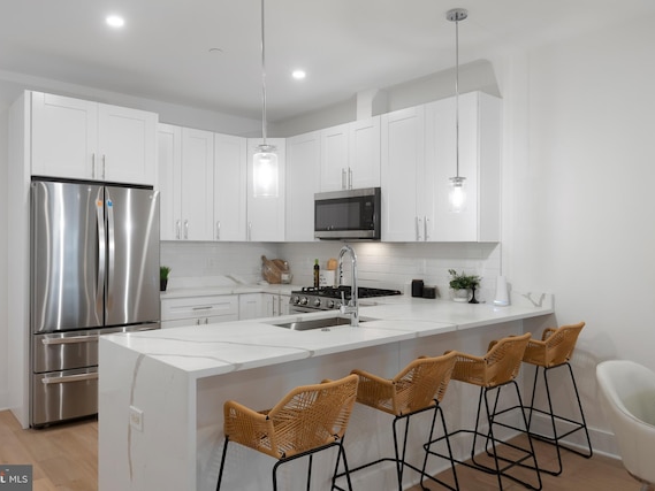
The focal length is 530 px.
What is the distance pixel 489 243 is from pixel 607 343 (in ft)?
3.42

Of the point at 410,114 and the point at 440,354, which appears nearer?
the point at 440,354

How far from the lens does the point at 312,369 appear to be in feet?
8.35

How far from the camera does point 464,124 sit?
150 inches

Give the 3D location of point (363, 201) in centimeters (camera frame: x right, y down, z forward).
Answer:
(30, -37, 448)

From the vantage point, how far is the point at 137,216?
4.22 meters

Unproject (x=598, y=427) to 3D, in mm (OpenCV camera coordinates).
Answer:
(1787, 1202, 3514)

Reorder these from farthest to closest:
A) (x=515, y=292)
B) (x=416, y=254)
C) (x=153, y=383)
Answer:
(x=416, y=254)
(x=515, y=292)
(x=153, y=383)

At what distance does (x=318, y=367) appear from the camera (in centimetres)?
257

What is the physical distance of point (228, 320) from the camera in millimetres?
4927

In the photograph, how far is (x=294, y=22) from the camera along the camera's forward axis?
3.32 m

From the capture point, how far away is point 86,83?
14.9 feet

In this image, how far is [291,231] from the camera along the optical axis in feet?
17.4

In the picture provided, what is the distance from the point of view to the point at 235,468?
2242 millimetres

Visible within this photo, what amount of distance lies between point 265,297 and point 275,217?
84 centimetres

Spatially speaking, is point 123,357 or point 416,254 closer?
point 123,357

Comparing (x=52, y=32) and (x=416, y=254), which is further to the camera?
(x=416, y=254)

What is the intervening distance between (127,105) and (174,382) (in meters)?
3.71

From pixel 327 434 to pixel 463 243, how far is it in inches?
99.2

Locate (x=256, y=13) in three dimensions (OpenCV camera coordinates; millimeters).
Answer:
(-433, -1408, 3196)

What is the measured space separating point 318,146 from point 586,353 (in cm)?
284

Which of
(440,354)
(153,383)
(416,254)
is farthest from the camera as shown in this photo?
(416,254)

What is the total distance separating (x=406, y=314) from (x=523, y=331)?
1084 millimetres
